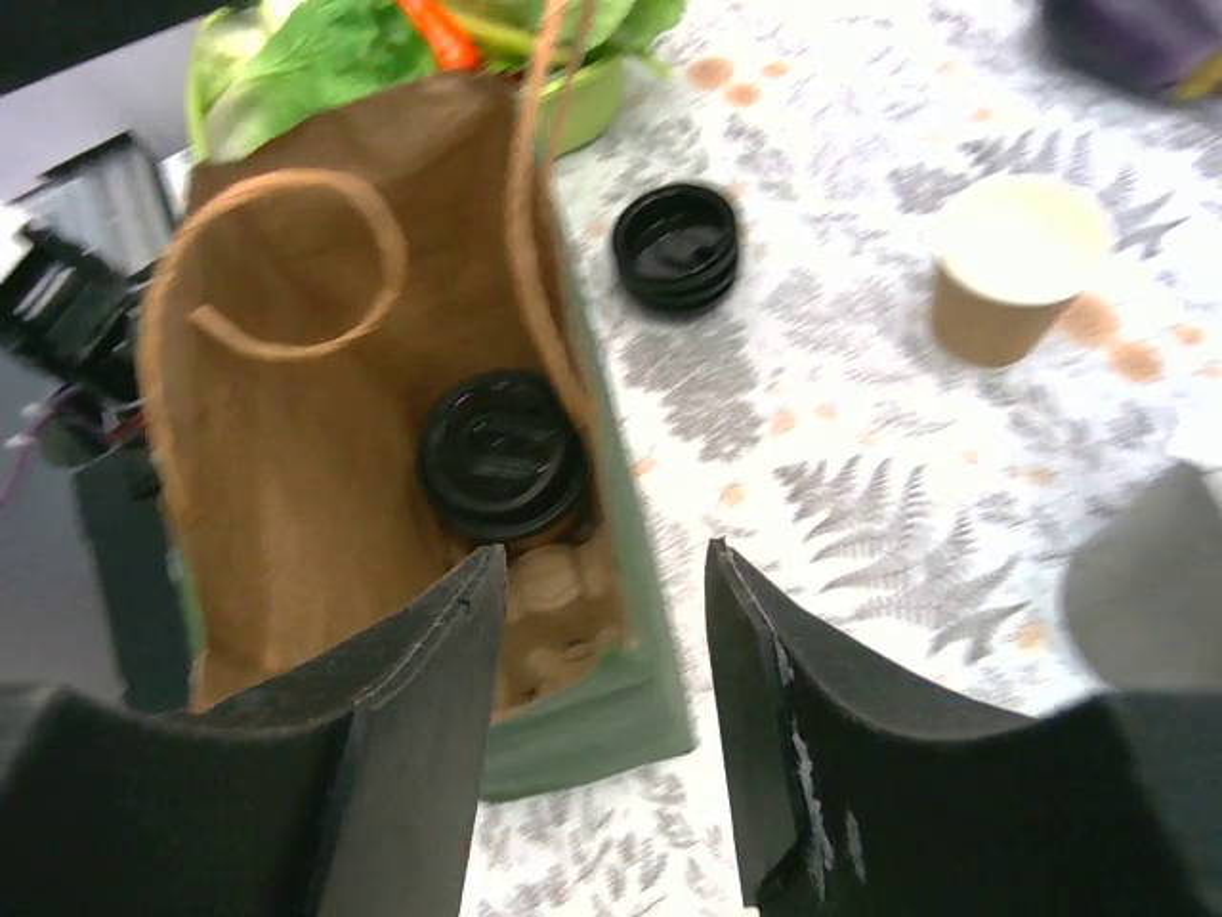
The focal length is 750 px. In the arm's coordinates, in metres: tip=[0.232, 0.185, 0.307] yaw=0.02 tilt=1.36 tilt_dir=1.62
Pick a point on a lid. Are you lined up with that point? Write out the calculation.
Lid: pixel (503, 459)
Spot straight below the gripper: (634, 626)
Offset right in the picture ~ -0.077 m
Offset up in the picture ~ 0.117 m
Picture right, in the arm's axes = (cos(yaw), sin(yaw)) = (cos(0.02), sin(0.02)) = (1.000, 0.020)
Picture up, in the arm's axes = (-sin(yaw), cos(yaw)) = (-0.020, 1.000)
Move = offset right * picture right + offset up * picture up = -0.077 * (1.000, 0.020) + 0.117 * (-0.020, 1.000) = (-0.079, 0.115) m
Target = tip + move = (0.232, 0.185) + (-0.079, 0.115) = (0.153, 0.300) m
Distance to move = sqrt((-0.079)**2 + 0.115**2) = 0.140 m
Lined up (within 0.02 m)? 0.140 >= 0.02, so no
